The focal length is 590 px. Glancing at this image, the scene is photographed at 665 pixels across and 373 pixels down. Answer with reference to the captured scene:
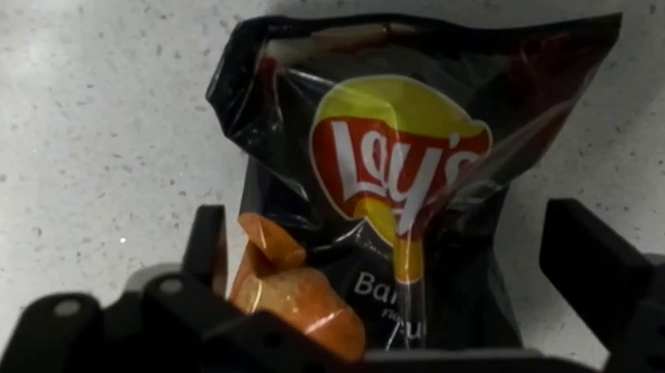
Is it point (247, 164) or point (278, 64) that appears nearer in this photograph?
point (278, 64)

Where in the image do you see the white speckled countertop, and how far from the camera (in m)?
[18,77], 0.193 m

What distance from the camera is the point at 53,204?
20.9 centimetres

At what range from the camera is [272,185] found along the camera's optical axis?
192 mm

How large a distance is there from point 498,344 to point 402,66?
0.103 metres

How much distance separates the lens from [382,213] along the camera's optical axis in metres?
0.185

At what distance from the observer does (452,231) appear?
20.5cm

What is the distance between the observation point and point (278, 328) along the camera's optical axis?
0.310 ft

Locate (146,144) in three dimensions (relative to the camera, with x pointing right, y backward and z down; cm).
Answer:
(-6.7, -20.8, -1.5)

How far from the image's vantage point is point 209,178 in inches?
8.49

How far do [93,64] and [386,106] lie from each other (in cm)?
10.5

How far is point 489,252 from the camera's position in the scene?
0.214 m

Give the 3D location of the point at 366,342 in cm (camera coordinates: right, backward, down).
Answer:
(1.0, -19.0, 4.9)

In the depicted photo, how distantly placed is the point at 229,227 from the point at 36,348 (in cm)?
13.3

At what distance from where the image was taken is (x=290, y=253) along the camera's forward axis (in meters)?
0.202

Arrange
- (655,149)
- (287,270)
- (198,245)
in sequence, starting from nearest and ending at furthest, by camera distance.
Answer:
1. (198,245)
2. (287,270)
3. (655,149)

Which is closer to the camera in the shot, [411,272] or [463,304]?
[411,272]

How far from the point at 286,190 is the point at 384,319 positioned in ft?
0.165
